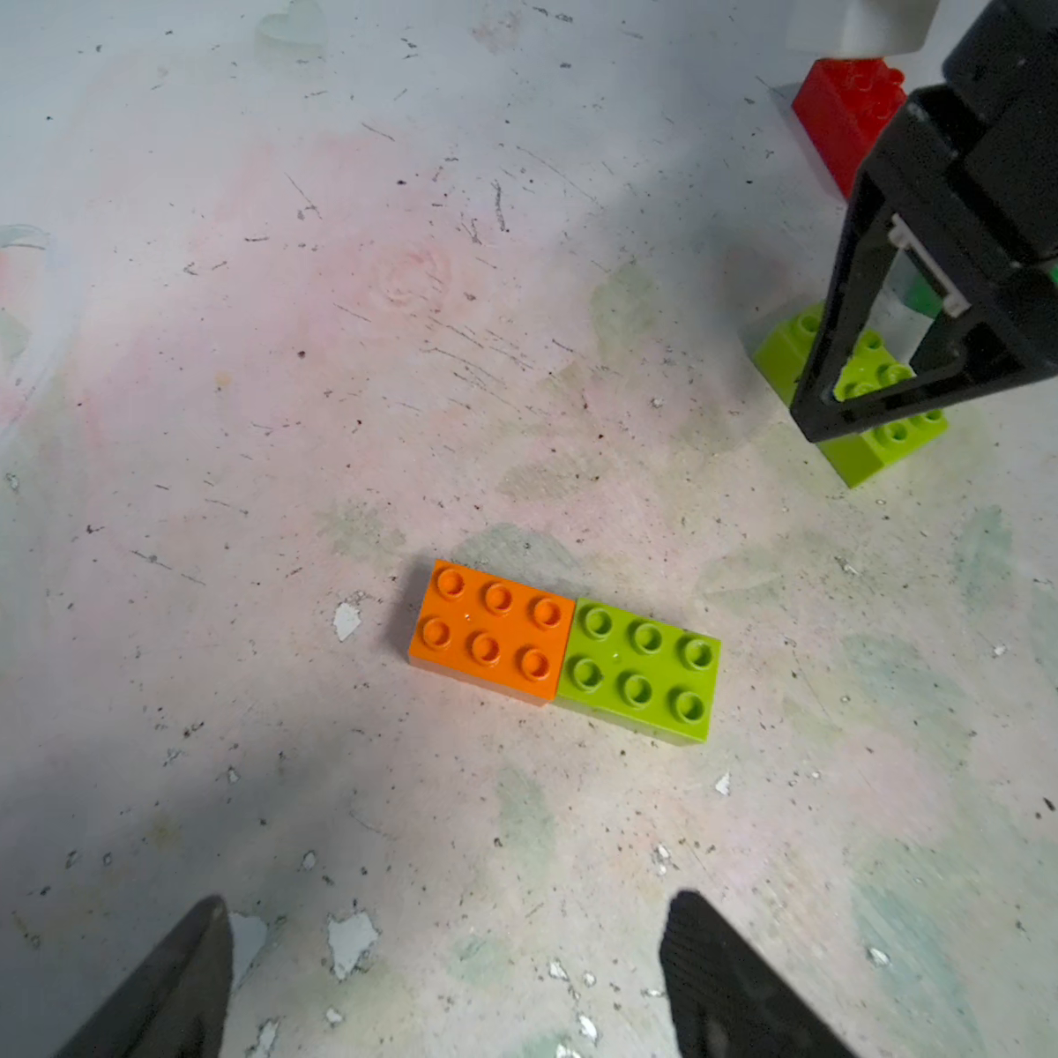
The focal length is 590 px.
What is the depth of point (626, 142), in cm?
27.2
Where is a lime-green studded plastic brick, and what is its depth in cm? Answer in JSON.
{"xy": [640, 670], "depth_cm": 18.4}
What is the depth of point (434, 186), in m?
0.263
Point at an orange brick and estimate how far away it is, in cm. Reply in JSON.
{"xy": [494, 626], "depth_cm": 18.7}
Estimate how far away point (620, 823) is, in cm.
19.0
